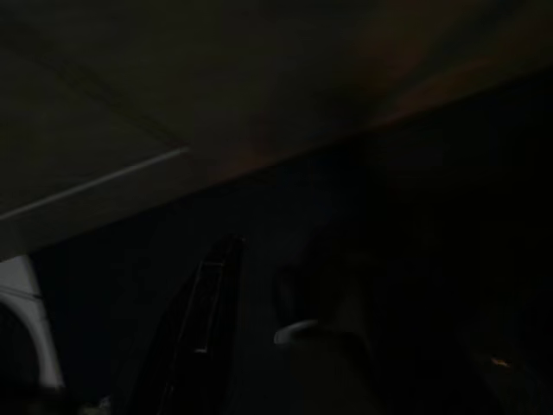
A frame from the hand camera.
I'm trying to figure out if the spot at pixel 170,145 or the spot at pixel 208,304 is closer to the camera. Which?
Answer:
the spot at pixel 208,304
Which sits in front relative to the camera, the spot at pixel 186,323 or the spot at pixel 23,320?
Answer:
the spot at pixel 186,323
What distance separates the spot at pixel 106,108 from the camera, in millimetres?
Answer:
roughly 246 millimetres
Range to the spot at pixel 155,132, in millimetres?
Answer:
roughly 317 millimetres
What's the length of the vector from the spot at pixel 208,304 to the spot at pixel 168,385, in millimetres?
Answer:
roughly 17 millimetres
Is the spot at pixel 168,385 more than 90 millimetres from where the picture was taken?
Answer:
nope
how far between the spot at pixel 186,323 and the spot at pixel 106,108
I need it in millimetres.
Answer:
roughly 221 millimetres
